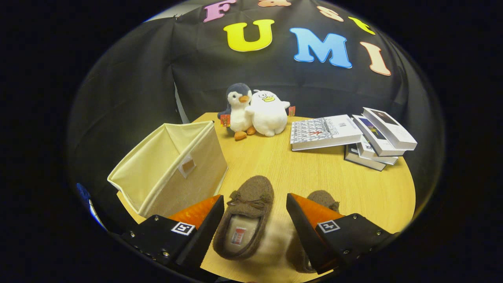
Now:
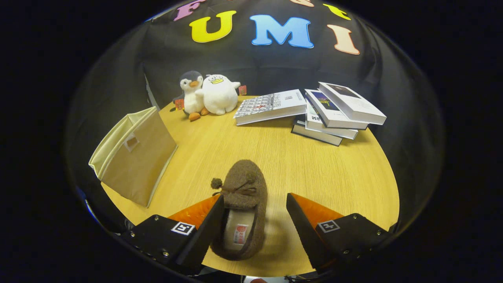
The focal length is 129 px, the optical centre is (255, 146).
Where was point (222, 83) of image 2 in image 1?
[273, 102]
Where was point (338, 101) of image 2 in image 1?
[385, 130]
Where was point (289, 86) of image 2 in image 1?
[329, 107]
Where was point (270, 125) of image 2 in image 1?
[325, 152]
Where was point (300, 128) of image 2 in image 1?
[353, 156]
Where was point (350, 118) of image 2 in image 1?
[395, 147]
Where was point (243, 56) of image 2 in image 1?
[286, 73]
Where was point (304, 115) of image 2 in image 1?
[357, 144]
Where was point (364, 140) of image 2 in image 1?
[398, 164]
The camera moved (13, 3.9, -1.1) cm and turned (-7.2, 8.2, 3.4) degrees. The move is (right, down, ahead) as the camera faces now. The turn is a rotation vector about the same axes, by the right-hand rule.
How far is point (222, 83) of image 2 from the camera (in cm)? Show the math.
In image 1: (273, 102)
Lens distortion: too large to triangulate
Depth by eye ~ 45.7 cm
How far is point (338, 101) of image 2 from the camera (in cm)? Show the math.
In image 1: (385, 130)
Lens distortion: too large to triangulate
Depth by eye ~ 33.2 cm
